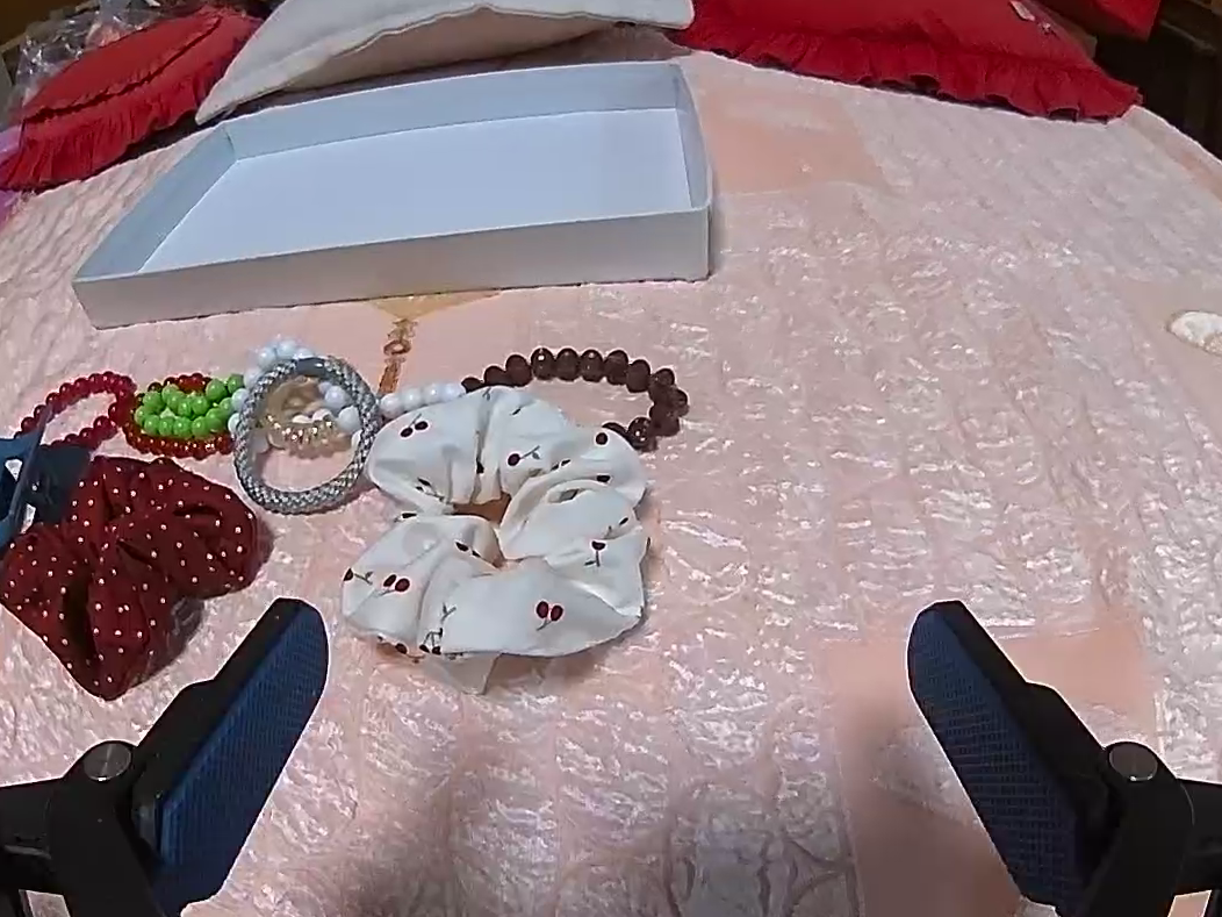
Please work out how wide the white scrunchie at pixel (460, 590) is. Maybe 6.6 centimeters.
